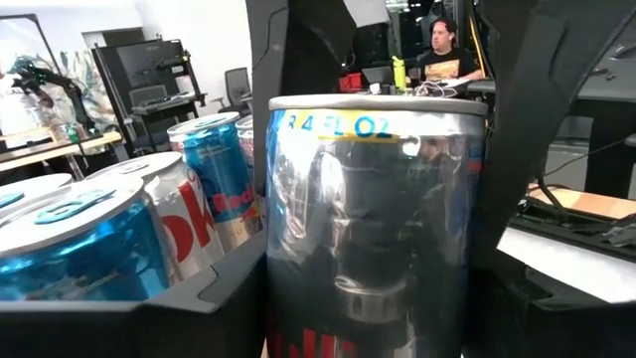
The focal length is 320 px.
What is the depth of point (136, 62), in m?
3.043
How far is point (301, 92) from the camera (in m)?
0.106
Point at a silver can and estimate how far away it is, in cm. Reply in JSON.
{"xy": [373, 224], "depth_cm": 6.4}
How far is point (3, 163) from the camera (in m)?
2.356
